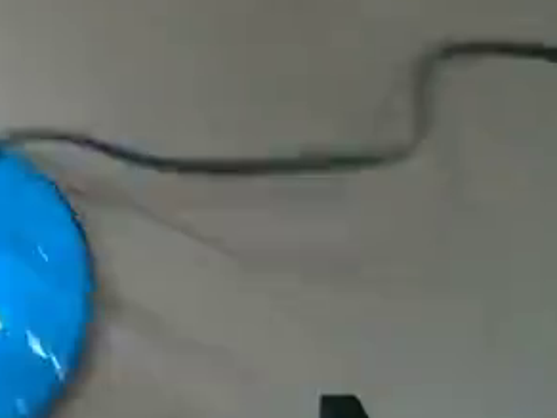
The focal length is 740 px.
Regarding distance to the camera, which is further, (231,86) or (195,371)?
(231,86)

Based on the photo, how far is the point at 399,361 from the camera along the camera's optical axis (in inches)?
12.44

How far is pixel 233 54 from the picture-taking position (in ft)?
1.140

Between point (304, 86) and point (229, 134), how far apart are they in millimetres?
42

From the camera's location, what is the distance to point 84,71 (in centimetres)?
33.7

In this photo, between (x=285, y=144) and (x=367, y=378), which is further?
(x=285, y=144)

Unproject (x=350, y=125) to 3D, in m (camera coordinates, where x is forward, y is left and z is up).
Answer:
(0.344, -0.031, 0.039)

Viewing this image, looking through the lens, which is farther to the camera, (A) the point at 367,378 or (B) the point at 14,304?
(A) the point at 367,378

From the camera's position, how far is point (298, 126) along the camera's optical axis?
0.341 metres

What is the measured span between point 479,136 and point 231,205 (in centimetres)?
11.5

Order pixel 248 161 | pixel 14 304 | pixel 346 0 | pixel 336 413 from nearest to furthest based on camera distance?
pixel 336 413 → pixel 14 304 → pixel 248 161 → pixel 346 0

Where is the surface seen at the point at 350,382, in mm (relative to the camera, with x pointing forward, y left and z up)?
(312, -27, -69)

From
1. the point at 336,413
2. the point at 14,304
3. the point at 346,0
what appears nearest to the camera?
the point at 336,413

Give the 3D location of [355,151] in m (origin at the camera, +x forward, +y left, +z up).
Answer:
(0.340, -0.033, 0.026)

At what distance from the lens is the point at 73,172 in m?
0.324

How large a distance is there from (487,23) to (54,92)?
207mm

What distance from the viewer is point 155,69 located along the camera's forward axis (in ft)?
1.120

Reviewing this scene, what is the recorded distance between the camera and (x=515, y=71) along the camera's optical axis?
1.174 feet

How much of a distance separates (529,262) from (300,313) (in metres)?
0.098

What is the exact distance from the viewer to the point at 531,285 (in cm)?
32.9

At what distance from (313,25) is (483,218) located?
0.116 metres

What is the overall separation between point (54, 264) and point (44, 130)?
0.068 m

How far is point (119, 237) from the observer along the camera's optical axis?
319 mm
